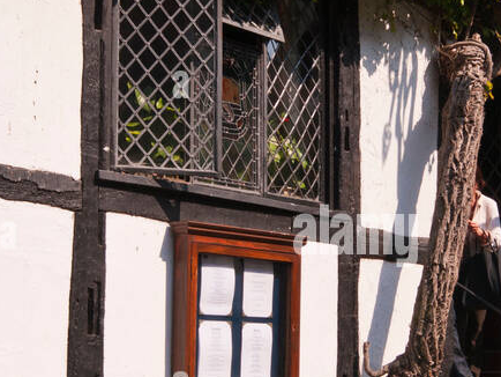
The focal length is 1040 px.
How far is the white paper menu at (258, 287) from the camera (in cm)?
538.7
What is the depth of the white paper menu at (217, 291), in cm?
514.6
